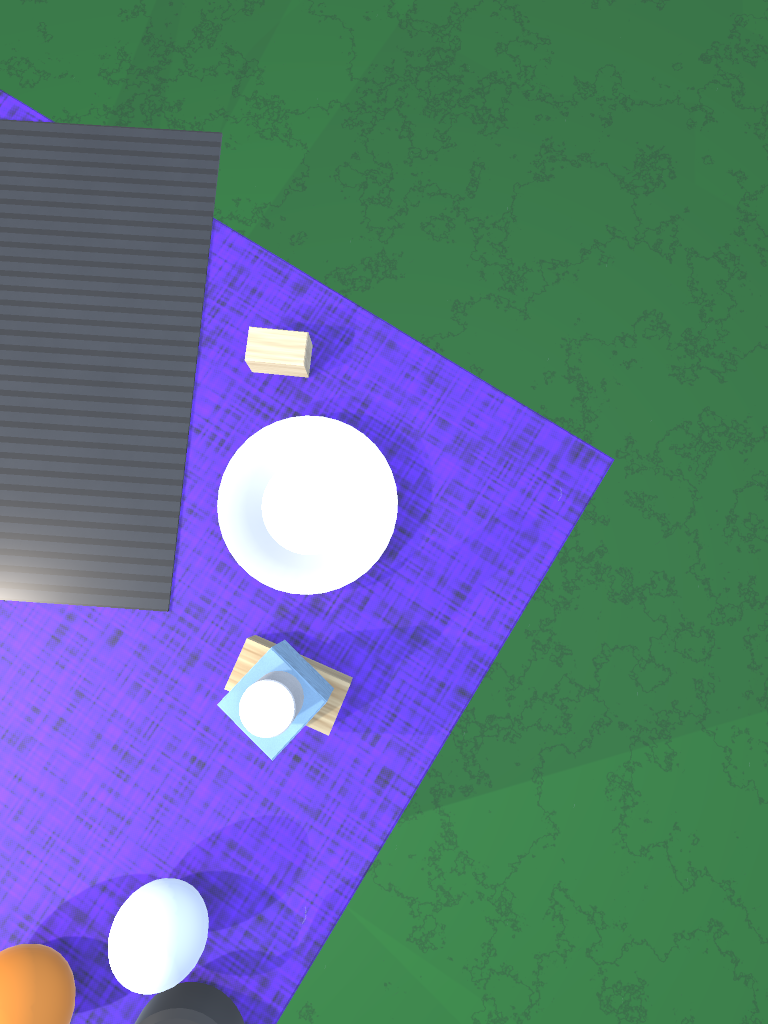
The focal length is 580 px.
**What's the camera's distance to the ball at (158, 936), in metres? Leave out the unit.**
0.385

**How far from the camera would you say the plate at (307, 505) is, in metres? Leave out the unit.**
0.479

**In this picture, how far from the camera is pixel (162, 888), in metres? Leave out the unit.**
0.411

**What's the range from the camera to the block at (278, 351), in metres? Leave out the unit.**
0.469

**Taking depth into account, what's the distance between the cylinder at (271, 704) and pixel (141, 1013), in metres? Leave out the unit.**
0.285

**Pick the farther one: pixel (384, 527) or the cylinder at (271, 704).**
pixel (384, 527)

